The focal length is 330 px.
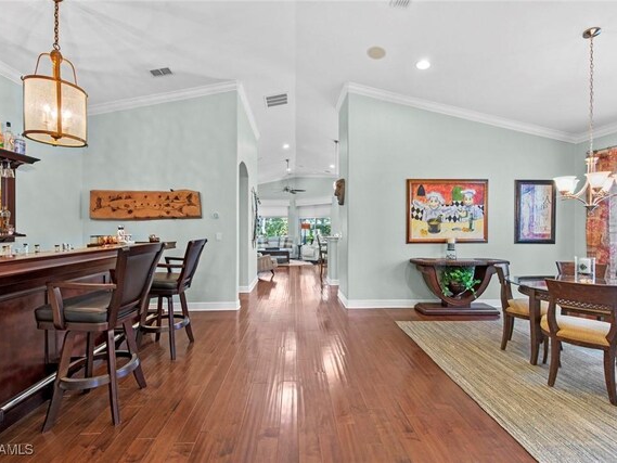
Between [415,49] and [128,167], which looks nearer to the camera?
[415,49]

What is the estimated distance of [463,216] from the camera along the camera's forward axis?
5307 millimetres

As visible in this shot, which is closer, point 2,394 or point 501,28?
point 2,394

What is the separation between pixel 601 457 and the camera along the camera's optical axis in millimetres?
1827

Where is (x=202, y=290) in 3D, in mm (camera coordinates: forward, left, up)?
(5021, 1628, -895)

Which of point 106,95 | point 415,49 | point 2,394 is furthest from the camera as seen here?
point 106,95

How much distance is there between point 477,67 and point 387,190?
6.45 feet

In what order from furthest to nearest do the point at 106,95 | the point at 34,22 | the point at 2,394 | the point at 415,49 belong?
1. the point at 106,95
2. the point at 415,49
3. the point at 34,22
4. the point at 2,394

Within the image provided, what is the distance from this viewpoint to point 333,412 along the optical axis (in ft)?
7.39

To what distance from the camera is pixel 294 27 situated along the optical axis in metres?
3.69

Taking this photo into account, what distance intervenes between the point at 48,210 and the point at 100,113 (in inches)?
65.0

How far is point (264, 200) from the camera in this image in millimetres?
13500

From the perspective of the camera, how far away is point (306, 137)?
8.10 m

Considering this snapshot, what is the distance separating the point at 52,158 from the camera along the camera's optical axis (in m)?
4.45

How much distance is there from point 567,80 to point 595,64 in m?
0.43

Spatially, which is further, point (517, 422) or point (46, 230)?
point (46, 230)

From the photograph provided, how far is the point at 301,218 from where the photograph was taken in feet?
44.5

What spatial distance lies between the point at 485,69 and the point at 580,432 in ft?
12.8

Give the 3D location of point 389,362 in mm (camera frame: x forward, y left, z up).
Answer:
(3099, -763, -1232)

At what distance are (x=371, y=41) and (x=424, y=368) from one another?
11.7 ft

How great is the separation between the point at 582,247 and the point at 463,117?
9.21 ft

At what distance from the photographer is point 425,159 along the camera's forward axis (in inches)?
208

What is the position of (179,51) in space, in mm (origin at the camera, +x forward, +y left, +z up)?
(3922, 1545, 2154)
